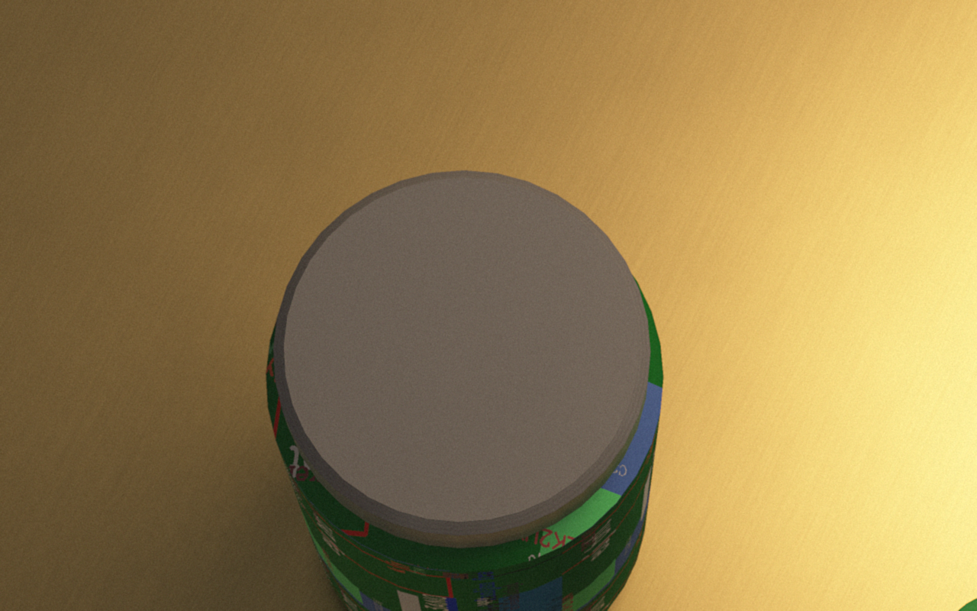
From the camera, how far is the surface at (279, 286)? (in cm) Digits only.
70.9
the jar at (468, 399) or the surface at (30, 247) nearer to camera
jar at (468, 399)
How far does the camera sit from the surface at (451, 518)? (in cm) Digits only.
55.6
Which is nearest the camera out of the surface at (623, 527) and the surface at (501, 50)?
surface at (623, 527)
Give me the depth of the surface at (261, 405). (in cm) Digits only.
70.1
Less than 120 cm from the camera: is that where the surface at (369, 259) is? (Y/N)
Y.
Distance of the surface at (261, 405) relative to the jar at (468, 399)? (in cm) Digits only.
14.7
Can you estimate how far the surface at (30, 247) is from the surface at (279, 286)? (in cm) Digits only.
5.6
